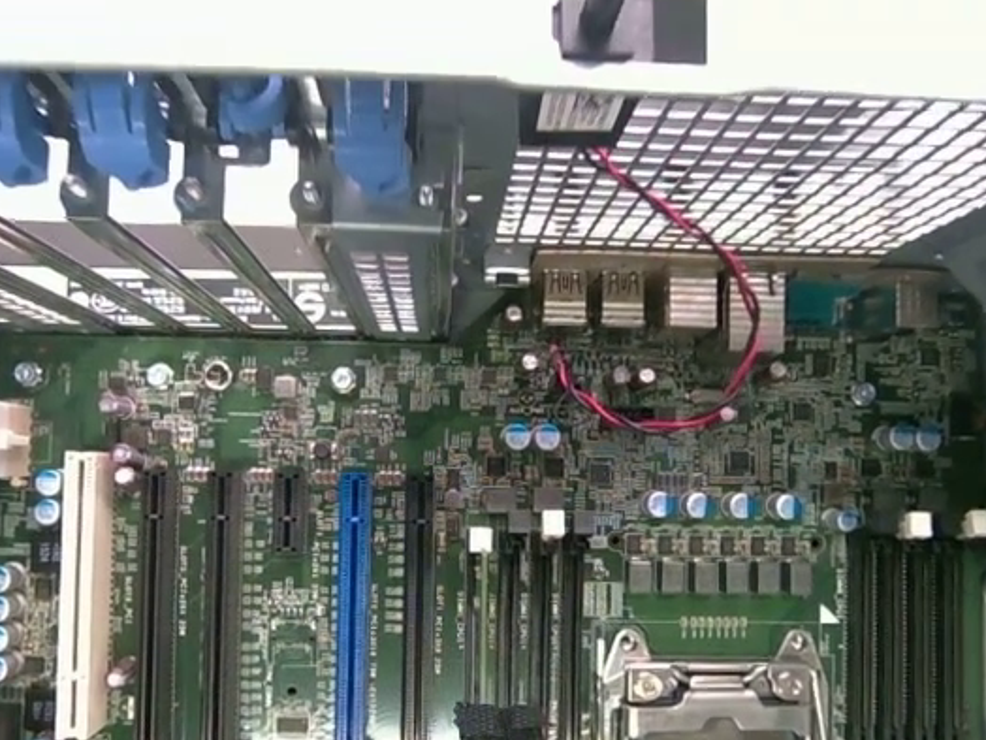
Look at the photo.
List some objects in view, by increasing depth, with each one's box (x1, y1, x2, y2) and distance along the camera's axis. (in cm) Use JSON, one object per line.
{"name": "blue plastic latch", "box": [72, 73, 169, 190], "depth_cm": 11.8}
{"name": "blue plastic latch", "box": [331, 79, 412, 200], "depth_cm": 12.1}
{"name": "blue plastic latch", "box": [218, 75, 286, 143], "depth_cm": 12.1}
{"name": "white expansion slot", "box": [55, 452, 113, 740], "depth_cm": 22.2}
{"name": "black expansion slot", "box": [273, 467, 310, 554], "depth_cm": 23.0}
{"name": "black memory slot", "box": [527, 539, 555, 710], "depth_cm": 23.8}
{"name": "black memory slot", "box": [463, 554, 487, 704], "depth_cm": 23.8}
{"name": "black memory slot", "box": [497, 533, 523, 706], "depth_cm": 23.9}

